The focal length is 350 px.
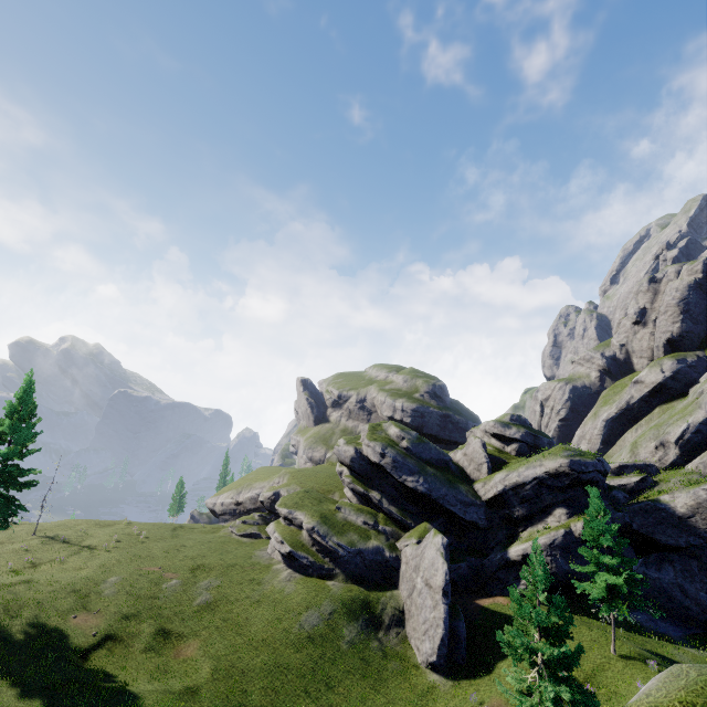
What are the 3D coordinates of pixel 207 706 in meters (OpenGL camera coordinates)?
(-8.48, -20.44, -20.47)

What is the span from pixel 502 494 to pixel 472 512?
135 inches

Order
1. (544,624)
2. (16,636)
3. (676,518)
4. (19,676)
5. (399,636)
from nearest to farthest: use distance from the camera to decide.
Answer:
(544,624)
(19,676)
(16,636)
(399,636)
(676,518)

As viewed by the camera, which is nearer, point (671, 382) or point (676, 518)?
point (676, 518)

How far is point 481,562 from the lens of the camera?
115 feet

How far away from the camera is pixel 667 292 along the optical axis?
66812mm

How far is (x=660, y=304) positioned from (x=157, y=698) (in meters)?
88.4

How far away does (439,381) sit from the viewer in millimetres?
72000

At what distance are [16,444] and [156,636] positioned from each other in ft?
57.4

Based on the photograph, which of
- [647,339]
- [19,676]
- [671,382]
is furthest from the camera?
[647,339]

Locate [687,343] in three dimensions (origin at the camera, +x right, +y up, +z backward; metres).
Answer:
(59.47, 1.87, -62.91)

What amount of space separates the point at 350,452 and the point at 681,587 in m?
31.9

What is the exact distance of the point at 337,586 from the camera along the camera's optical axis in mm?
32406

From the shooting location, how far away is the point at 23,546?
114 feet

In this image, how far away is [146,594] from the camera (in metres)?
28.8

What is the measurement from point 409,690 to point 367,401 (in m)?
49.6

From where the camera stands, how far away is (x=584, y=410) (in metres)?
68.4

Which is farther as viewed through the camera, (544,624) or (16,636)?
(16,636)

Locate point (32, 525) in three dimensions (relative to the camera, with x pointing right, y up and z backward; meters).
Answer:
(-38.41, -20.56, -42.31)

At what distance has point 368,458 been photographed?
4088cm

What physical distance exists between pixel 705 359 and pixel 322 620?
7196cm

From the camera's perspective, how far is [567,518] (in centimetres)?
3152

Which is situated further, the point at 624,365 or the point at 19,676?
the point at 624,365
